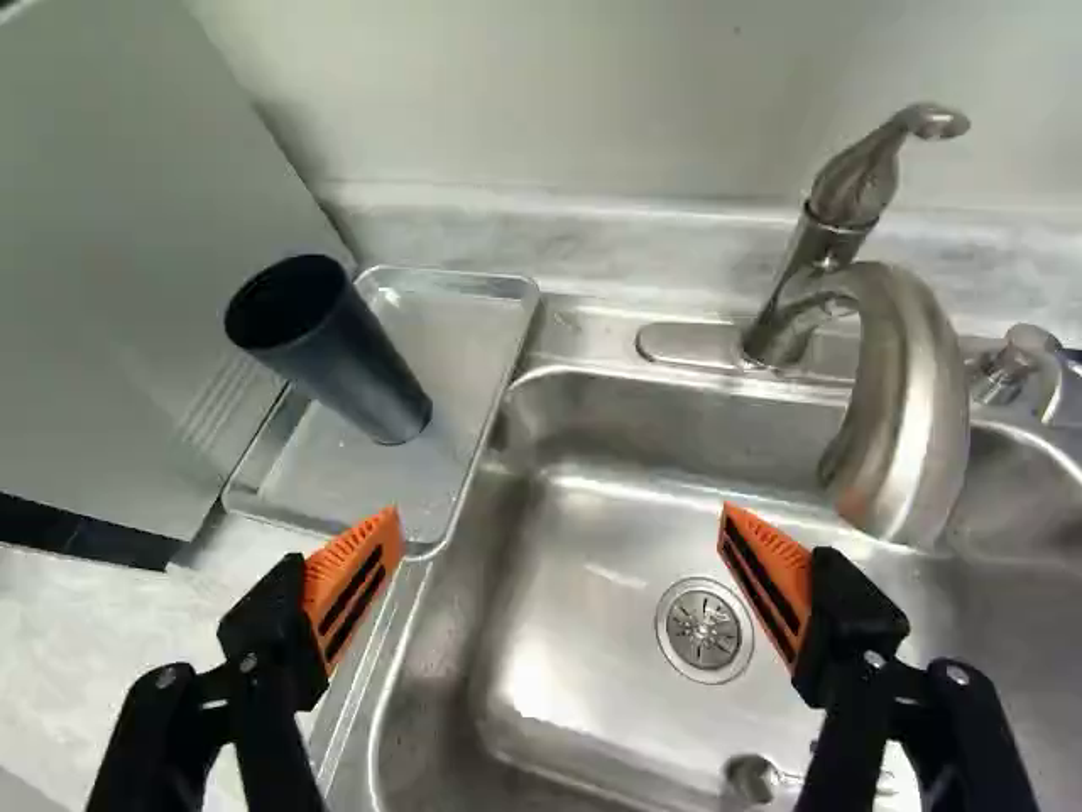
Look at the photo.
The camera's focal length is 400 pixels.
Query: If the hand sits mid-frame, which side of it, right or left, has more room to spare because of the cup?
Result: Right
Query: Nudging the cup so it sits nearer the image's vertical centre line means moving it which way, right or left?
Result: Right
